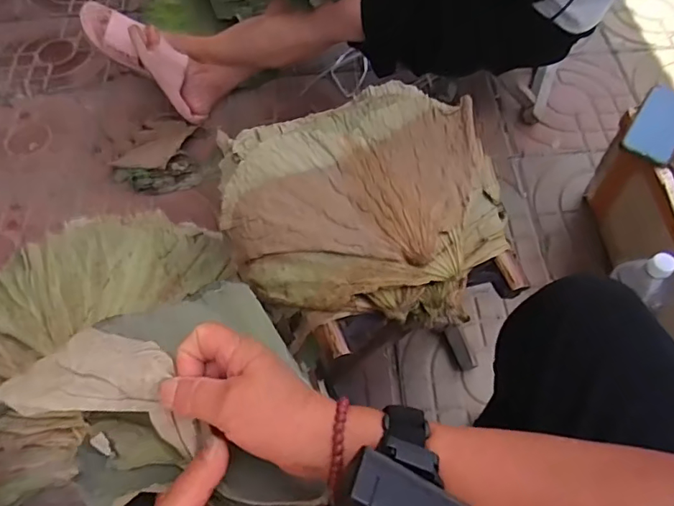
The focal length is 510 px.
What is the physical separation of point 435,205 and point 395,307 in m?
0.140

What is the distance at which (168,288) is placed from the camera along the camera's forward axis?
0.824 m

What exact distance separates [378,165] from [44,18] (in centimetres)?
133.2

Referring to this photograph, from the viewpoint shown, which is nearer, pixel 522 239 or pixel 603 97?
pixel 522 239

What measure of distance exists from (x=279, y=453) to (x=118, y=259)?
64.6 centimetres

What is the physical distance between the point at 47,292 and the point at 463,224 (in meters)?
0.653

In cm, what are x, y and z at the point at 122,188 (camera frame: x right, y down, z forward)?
(-46.1, -13.8, 110.6)

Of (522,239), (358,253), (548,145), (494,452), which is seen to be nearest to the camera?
(494,452)

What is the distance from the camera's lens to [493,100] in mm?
1235

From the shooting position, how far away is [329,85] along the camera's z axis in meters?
1.225

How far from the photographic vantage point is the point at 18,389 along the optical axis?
34.2 cm

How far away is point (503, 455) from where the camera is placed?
28.8 cm

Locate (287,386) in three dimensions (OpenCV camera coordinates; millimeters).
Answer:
(-30, 81, 312)

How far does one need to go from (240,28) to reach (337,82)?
27.1cm

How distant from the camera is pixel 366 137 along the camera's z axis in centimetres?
68.8

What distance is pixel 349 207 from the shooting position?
0.620 meters

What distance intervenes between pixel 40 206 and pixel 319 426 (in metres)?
1.037

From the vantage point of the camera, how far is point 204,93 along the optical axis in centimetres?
116.0

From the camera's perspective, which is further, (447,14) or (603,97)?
(603,97)

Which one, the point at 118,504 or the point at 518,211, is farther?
the point at 518,211

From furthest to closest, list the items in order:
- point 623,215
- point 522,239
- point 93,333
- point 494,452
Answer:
point 522,239 → point 623,215 → point 93,333 → point 494,452

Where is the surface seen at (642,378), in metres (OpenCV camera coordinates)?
(0.271, 0.111, 0.457)

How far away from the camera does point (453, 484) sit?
0.288m
